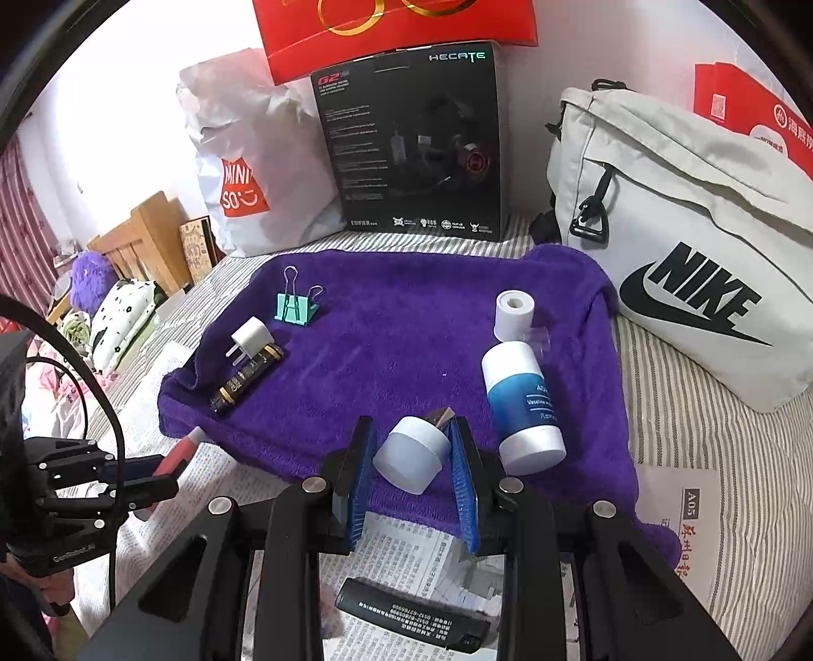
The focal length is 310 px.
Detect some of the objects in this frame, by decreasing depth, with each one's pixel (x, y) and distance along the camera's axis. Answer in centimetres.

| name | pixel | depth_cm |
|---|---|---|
| white plastic bag | [267, 183] | 30.7 |
| black headset box | [415, 138] | 28.4 |
| green binder clip | [291, 308] | 28.3 |
| purple towel | [392, 336] | 25.5 |
| white power adapter | [253, 335] | 24.8 |
| black and gold tube | [227, 396] | 22.3 |
| white tape roll | [514, 309] | 21.5 |
| white and blue bottle | [525, 420] | 15.2 |

